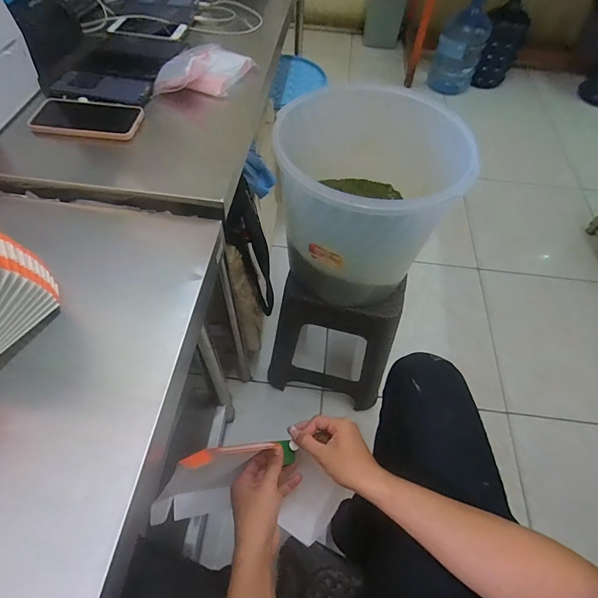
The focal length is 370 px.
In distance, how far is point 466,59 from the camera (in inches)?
90.17

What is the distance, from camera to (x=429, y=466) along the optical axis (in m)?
0.510

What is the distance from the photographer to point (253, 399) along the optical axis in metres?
1.187

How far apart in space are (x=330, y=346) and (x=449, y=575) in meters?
0.869

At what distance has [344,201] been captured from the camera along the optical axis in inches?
21.13

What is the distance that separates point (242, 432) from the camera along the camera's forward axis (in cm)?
115.7

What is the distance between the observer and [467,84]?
2.378 metres

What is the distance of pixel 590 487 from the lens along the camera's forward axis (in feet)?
3.417

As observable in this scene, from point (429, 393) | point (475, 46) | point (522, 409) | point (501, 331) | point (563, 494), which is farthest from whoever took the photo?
point (475, 46)

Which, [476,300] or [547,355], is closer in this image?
[547,355]

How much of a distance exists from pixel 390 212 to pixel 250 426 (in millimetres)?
864

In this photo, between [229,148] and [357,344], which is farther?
[357,344]

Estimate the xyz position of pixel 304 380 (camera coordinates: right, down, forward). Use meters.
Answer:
(0.018, 0.252, 1.136)

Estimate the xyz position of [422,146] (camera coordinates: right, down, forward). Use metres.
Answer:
(0.236, -0.293, 0.704)

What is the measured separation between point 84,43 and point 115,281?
2.009ft

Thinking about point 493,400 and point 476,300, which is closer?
point 493,400

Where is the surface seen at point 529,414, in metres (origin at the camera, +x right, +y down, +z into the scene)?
(0.747, 0.372, 1.189)

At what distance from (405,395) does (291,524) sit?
0.257 m

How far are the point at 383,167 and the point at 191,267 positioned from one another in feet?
1.602

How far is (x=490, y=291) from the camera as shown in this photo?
146.9 centimetres

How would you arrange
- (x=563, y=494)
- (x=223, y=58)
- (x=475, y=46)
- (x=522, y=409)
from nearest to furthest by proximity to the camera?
(x=223, y=58), (x=563, y=494), (x=522, y=409), (x=475, y=46)

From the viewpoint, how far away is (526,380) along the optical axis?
4.180 feet

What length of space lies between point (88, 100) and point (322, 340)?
93.1 cm
